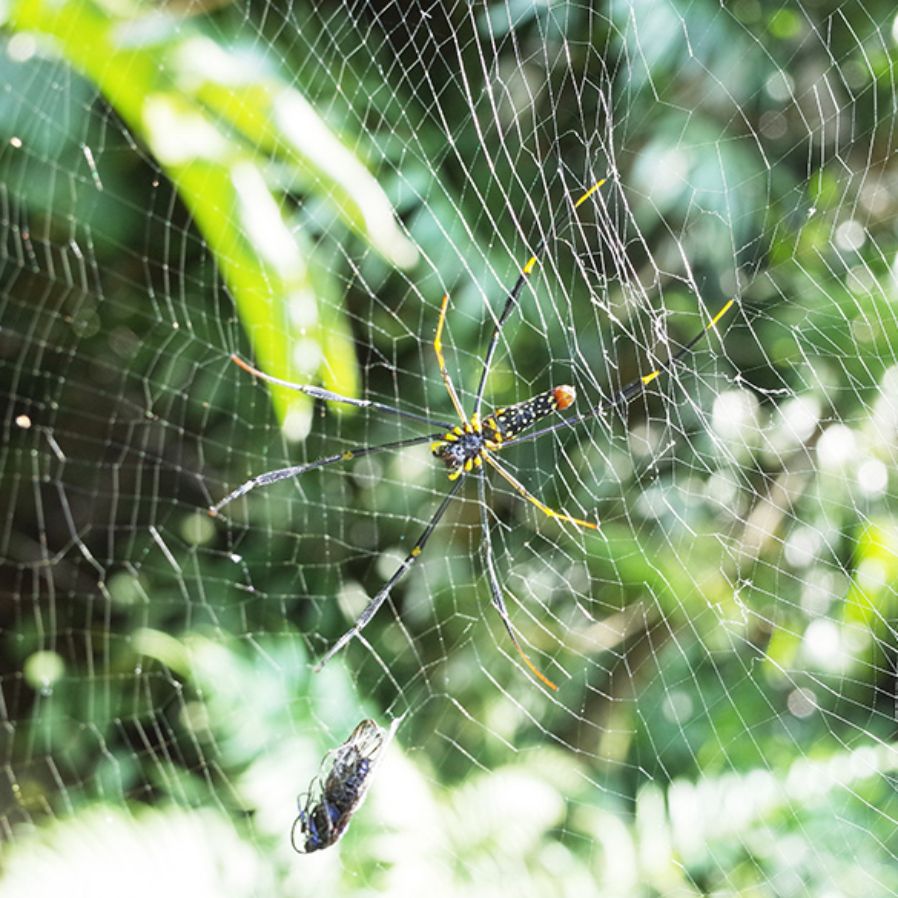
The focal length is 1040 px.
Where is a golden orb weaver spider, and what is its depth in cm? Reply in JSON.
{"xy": [462, 447], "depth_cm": 27.9}
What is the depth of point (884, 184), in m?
0.299
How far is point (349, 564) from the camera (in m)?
0.385
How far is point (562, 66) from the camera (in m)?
0.299
